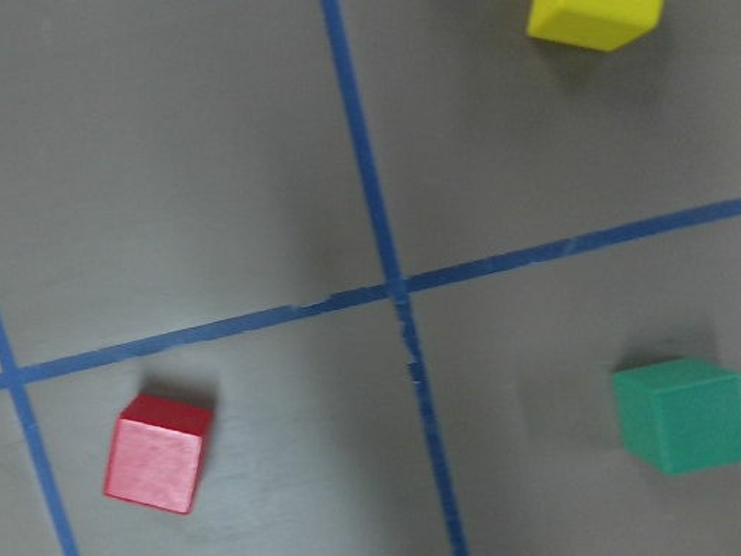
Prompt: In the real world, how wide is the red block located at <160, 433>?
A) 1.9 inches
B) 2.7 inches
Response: A) 1.9 inches

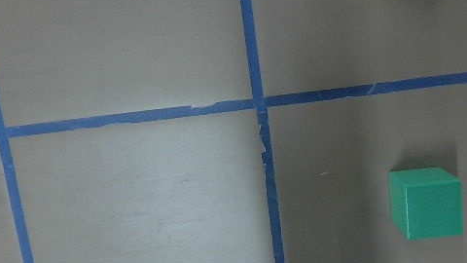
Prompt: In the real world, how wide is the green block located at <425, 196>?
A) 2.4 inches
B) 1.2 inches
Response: A) 2.4 inches

